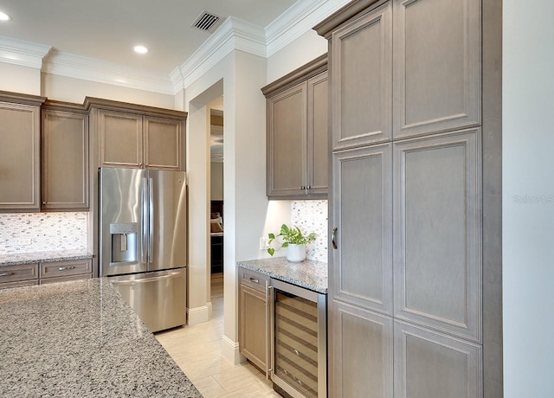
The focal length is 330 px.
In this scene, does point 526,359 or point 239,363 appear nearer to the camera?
point 526,359

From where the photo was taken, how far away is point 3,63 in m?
3.37

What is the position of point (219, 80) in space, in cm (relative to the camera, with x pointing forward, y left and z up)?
(334, 59, 121)

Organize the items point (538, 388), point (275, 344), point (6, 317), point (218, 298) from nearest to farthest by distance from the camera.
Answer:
1. point (538, 388)
2. point (6, 317)
3. point (275, 344)
4. point (218, 298)

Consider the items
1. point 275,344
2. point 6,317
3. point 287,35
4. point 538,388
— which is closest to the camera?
point 538,388

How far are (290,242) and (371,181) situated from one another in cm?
128

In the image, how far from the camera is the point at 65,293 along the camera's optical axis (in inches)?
68.9

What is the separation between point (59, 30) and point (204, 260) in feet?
9.24

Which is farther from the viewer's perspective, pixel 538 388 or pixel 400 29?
pixel 400 29

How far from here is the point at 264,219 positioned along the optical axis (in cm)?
317

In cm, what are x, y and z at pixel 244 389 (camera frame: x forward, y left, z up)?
(258, 26, -150)

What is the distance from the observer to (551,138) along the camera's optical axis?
44.2 inches

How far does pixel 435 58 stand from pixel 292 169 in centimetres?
151

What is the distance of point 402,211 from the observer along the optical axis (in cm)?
161

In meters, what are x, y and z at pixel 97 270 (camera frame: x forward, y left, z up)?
(3.43, 1.88, -0.75)

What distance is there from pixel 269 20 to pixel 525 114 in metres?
2.42

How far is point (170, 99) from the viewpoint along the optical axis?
4430 mm

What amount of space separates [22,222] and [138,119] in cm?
166

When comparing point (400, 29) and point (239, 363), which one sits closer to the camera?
point (400, 29)

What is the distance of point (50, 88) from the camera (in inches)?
146

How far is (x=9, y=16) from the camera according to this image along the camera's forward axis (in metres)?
2.87

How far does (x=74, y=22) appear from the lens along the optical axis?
2.99m

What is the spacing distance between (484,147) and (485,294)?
0.59 meters
